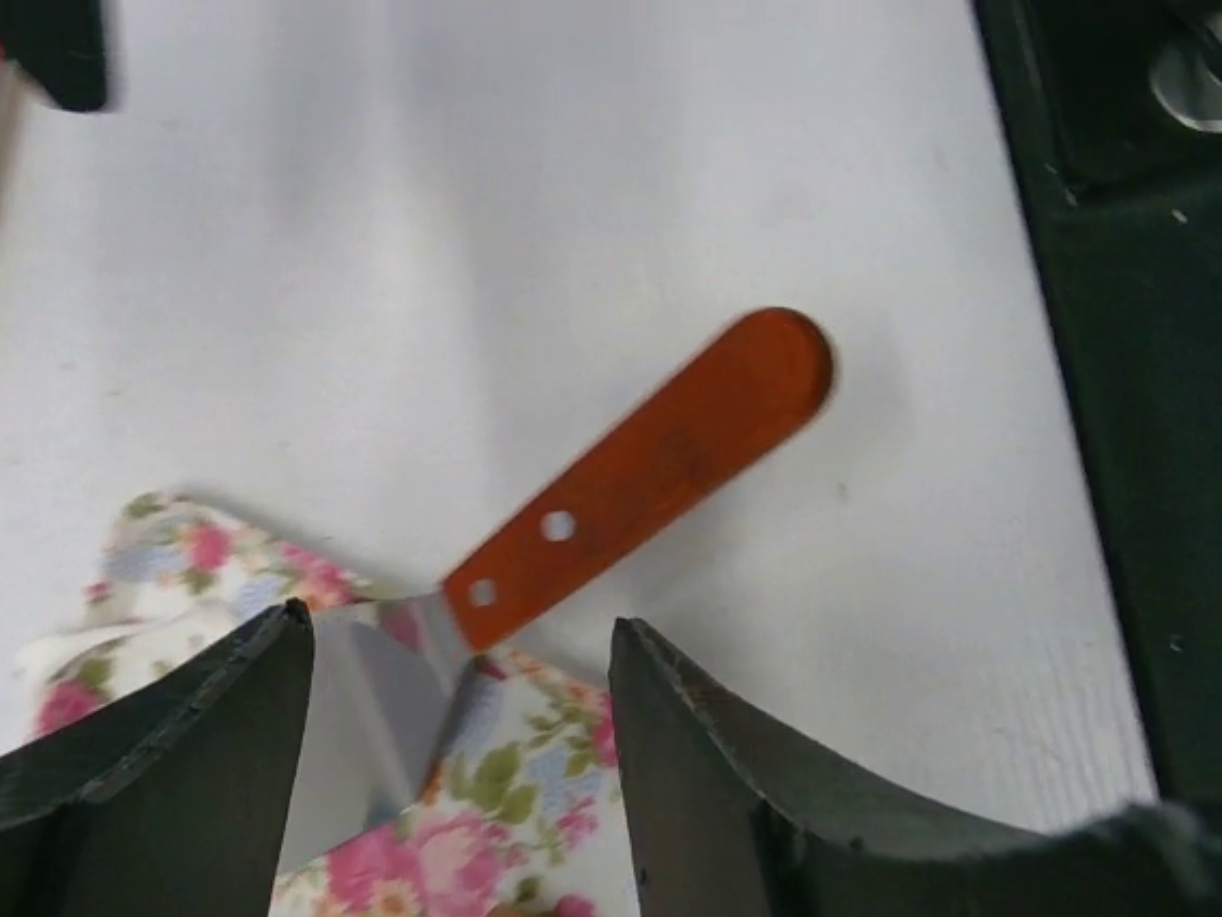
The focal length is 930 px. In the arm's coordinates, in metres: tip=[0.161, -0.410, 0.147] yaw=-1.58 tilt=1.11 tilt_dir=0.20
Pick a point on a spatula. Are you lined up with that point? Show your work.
Spatula: pixel (400, 645)
Spot straight below the gripper: (644, 664)
Error right in the image: about -0.057 m
Error up in the image: about 0.003 m
Image right, in the arm's axes = (cos(yaw), sin(yaw)) = (cos(-1.58), sin(-1.58)) = (-0.009, -1.000)
Image up, in the arm's axes = (-sin(yaw), cos(yaw)) = (1.000, -0.009)
Move = error right * image right + error up * image up = -0.057 * (-0.009, -1.000) + 0.003 * (1.000, -0.009) = (0.004, 0.057) m
New position = tip + move = (0.161, -0.410) + (0.004, 0.057) = (0.165, -0.353) m
Distance to move = sqrt(0.004^2 + 0.057^2) = 0.057 m
Lined up (within 0.02 m)? 0.057 >= 0.02, so no
